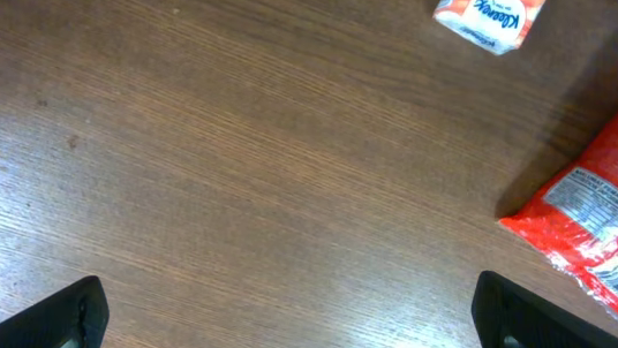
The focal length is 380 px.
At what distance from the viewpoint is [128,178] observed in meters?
0.25

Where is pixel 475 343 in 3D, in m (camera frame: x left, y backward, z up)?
(-0.125, -0.290, -0.128)

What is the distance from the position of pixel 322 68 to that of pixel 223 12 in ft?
0.25

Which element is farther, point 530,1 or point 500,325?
point 530,1

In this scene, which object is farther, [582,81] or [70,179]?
[582,81]

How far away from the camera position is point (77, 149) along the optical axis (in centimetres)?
24.2

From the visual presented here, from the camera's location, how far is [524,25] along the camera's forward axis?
9.27 inches

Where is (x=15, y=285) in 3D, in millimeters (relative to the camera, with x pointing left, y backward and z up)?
(202, -249, -77)

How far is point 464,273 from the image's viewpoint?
0.925 ft

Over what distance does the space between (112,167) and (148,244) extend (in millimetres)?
58

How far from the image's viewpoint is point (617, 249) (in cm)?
24.3

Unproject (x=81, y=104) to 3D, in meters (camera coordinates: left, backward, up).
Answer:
(0.151, -0.239, 0.046)

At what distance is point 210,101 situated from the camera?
0.813ft

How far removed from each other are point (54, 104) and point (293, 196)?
170 millimetres

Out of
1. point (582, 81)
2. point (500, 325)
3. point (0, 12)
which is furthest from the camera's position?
point (582, 81)

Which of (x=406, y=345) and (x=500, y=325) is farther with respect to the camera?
(x=406, y=345)

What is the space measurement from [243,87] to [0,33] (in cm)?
16.0

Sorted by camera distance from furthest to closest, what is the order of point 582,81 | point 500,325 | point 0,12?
point 582,81 > point 0,12 > point 500,325

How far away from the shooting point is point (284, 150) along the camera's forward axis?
25.7 cm

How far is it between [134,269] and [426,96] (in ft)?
0.77

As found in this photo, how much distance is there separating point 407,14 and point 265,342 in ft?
0.83

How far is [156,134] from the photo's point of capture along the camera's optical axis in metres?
0.25

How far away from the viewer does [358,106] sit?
259mm
